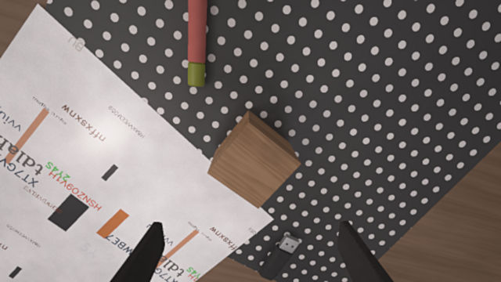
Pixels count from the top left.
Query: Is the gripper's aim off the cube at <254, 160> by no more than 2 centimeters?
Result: yes
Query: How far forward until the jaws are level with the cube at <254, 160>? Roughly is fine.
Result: 5 centimeters
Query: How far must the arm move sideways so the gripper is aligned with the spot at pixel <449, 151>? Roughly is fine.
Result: right 15 centimeters
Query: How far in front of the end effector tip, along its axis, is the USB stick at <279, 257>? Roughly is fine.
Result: 8 centimeters
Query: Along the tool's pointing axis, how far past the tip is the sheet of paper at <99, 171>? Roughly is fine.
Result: 8 centimeters
